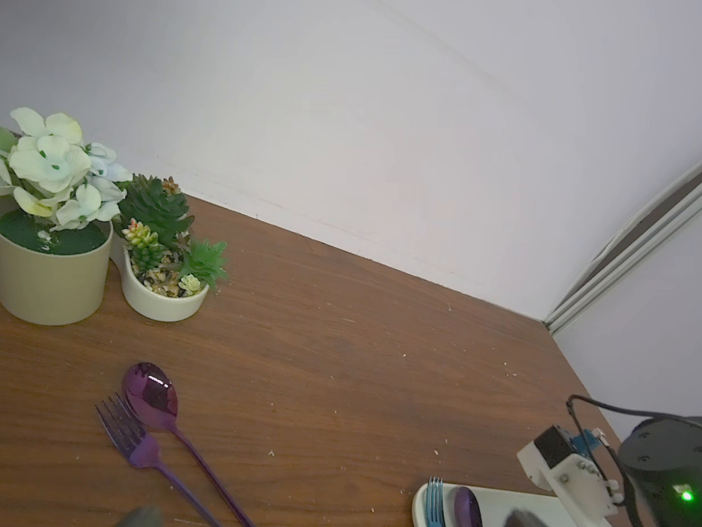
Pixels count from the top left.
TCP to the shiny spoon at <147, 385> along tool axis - 19.3 centimeters
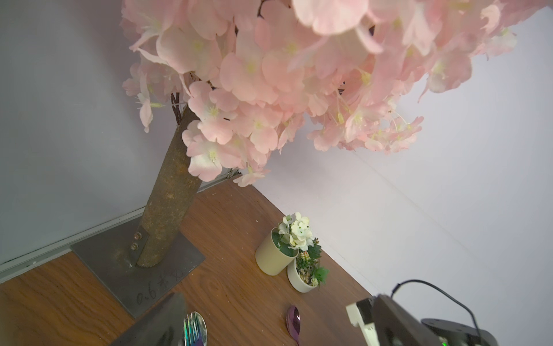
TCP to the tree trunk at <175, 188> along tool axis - 14.7 centimeters
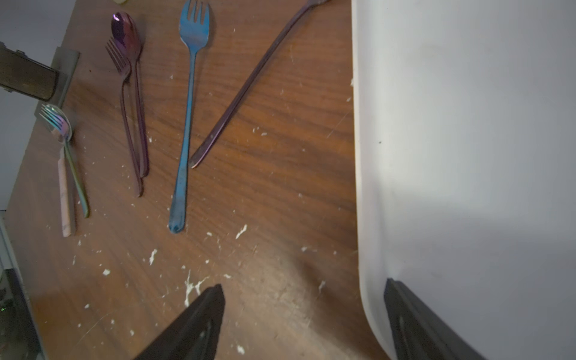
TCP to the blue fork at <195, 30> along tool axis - 17.3 centimeters
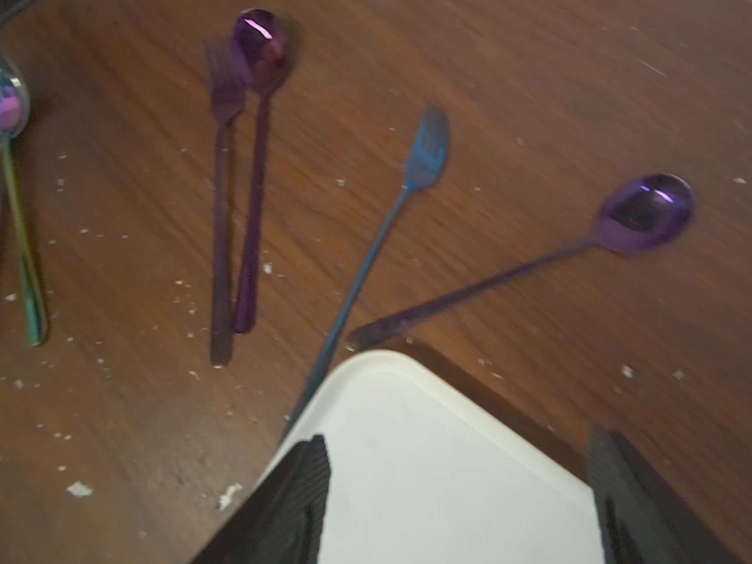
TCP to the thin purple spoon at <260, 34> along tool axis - 24.7 centimeters
